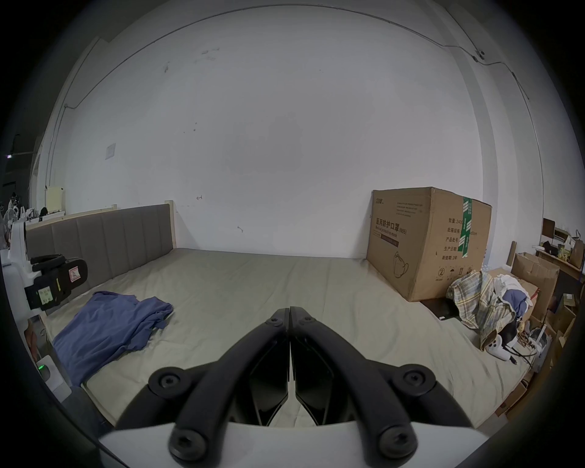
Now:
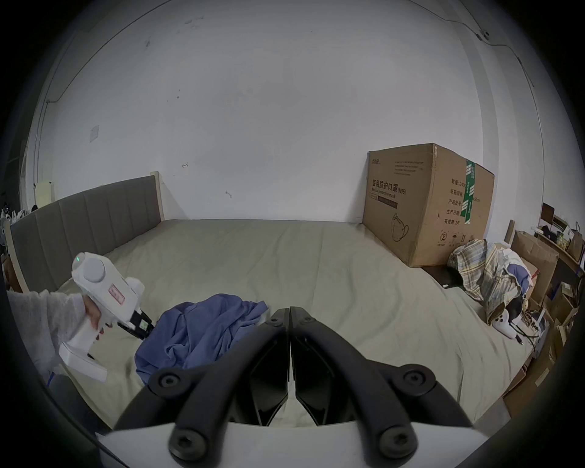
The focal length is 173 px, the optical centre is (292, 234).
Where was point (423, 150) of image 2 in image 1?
[422, 193]
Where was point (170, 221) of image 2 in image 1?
[182, 250]
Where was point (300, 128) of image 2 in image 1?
[309, 169]
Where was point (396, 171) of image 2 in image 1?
[398, 211]
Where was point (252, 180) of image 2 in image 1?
[263, 217]
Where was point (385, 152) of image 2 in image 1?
[388, 193]
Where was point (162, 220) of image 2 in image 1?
[174, 247]
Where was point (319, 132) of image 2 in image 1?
[327, 173]
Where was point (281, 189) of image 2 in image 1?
[290, 227]
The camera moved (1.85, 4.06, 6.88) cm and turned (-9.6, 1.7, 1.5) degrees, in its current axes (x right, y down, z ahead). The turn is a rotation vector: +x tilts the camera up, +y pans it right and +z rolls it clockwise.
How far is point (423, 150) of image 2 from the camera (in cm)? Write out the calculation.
In image 1: (422, 193)
Lens distortion: too large to triangulate
Estimated depth ≈ 48.7 cm
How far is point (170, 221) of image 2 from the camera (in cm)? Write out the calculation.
In image 1: (182, 250)
Lens distortion: too large to triangulate
Estimated depth ≈ 106.8 cm
